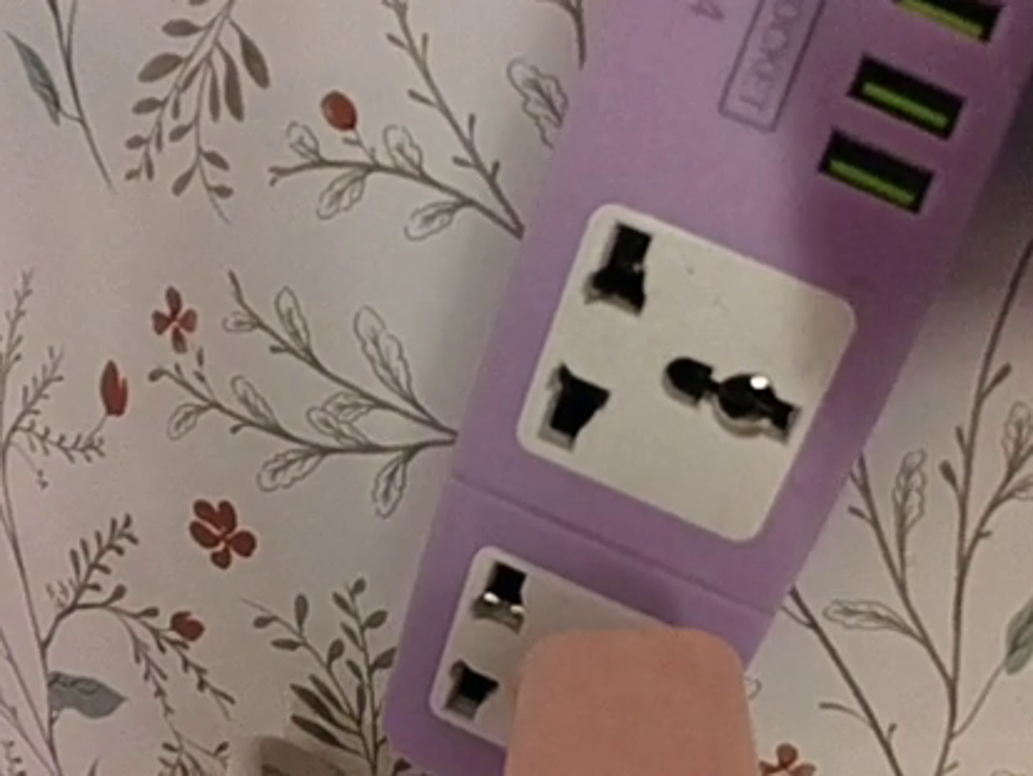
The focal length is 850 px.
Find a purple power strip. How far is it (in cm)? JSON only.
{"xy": [824, 21], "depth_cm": 8.7}
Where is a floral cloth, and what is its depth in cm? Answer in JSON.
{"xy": [203, 106], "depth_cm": 13.7}
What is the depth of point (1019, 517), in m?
0.130
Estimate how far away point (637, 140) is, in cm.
9.5
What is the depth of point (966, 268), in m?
0.120
